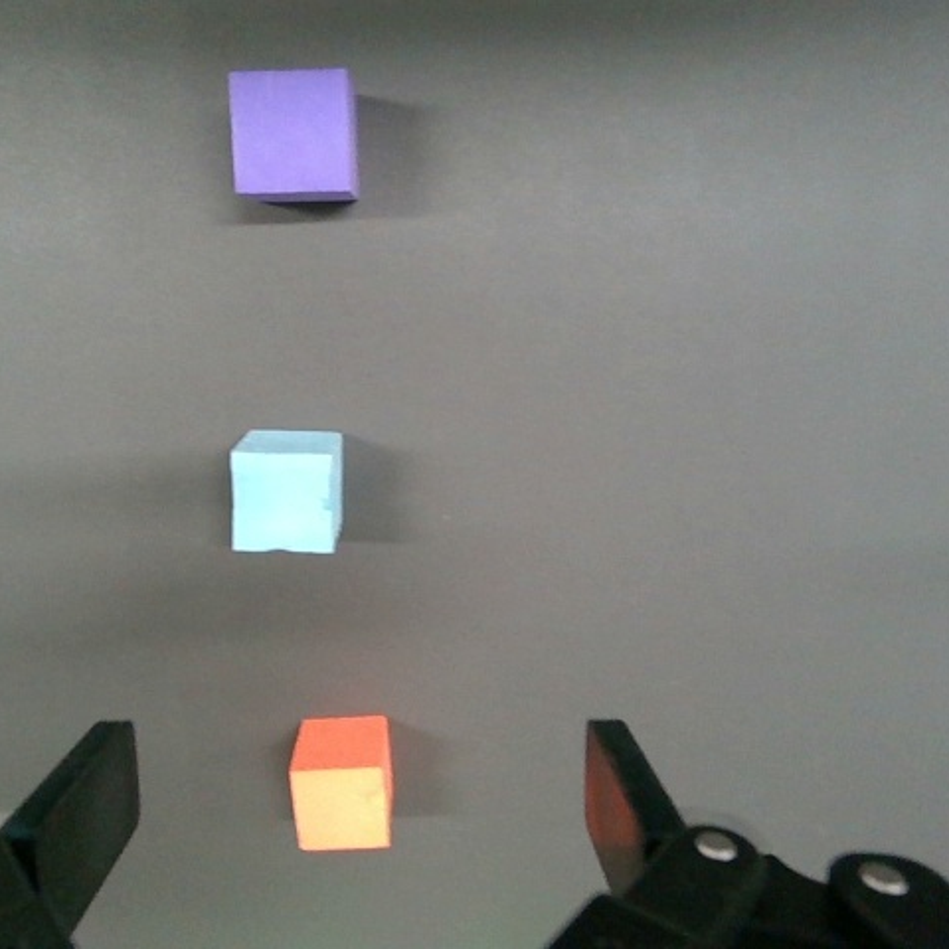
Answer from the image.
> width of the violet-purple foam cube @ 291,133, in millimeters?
64 millimeters
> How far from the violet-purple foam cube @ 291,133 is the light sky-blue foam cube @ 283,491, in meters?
0.192 meters
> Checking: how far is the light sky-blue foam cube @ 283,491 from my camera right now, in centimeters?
43.9 centimeters
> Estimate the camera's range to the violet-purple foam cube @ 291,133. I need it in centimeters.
39.5 centimeters
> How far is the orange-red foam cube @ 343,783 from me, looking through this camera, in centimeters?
49.2 centimeters
